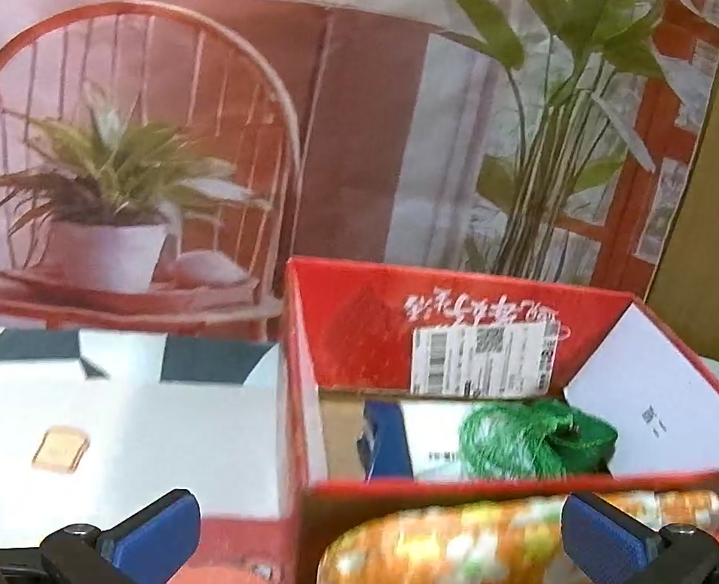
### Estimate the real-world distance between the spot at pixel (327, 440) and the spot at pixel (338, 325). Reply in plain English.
Around 9 centimeters.

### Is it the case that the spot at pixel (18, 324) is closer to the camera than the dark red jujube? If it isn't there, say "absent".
absent

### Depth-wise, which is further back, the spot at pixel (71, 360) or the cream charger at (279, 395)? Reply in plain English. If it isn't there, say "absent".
absent

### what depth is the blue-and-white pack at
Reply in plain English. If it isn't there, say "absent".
That's 36 centimeters.

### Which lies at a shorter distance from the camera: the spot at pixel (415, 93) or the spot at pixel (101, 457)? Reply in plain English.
The closer one is the spot at pixel (101, 457).

